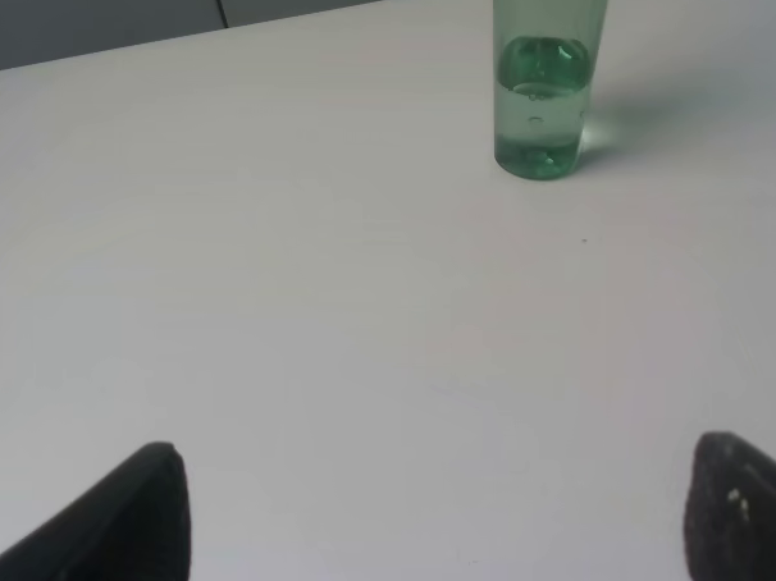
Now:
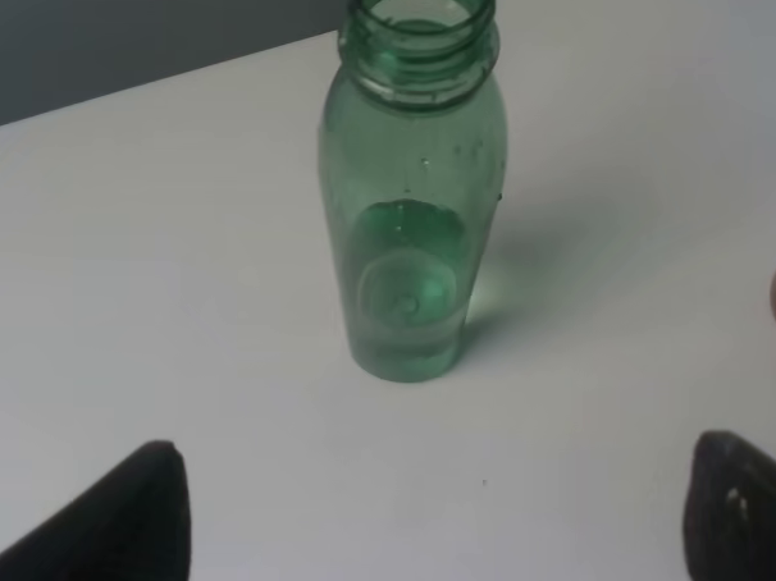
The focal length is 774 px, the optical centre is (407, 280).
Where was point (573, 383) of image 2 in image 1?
[662, 189]
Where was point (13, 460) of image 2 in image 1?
[265, 196]
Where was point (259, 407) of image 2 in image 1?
[428, 185]
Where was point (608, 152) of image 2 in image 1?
[708, 63]
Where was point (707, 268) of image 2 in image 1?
out of view
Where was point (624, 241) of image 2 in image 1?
[714, 114]
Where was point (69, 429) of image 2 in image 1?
[302, 185]
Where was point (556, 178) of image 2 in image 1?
[664, 76]
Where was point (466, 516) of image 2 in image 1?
[571, 253]
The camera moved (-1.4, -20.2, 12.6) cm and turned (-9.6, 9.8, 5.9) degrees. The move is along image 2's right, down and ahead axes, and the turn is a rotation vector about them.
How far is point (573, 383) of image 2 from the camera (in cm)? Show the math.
Match in image 1: (662, 189)
Lens distortion: small
With the camera's turn undone = (662, 189) rotated by (9.6, -9.8, -5.9) degrees = (511, 41)
Disparity in y = 41 - 383 = -342 px
Pixels from centre = 41 - 280 = -239 px
Depth = (focal length * move down - pixels from centre * move ahead) / disparity = (774 * (-20.2) - (-239) * 12.6) / (-342) = (-15634.8 - (-3011.4)) / (-342) = -12623.4 / (-342) = 36.9 cm
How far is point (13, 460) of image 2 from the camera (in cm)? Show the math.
Match in image 1: (265, 196)
Lens distortion: small
With the camera's turn undone = (265, 196) rotated by (9.6, -9.8, -5.9) degrees = (99, 77)
Disparity in y = 77 - 460 = -383 px
Pixels from centre = 77 - 280 = -203 px
Depth = (focal length * move down - pixels from centre * move ahead) / disparity = (774 * (-20.2) - (-203) * 12.6) / (-383) = (-15634.8 - (-2557.8)) / (-383) = -13077 / (-383) = 34.1 cm
